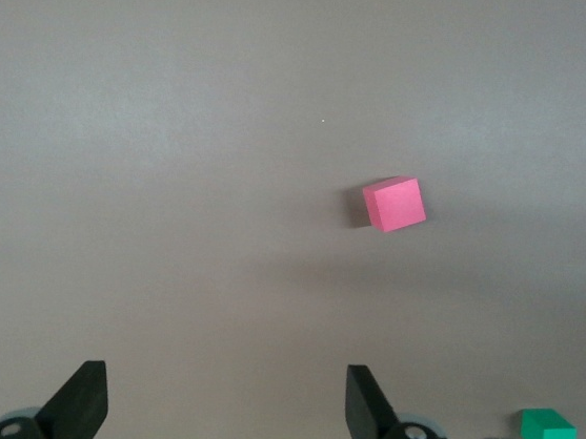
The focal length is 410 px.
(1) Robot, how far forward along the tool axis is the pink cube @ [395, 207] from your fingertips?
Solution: 390 mm
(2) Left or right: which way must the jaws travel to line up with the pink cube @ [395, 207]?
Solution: right
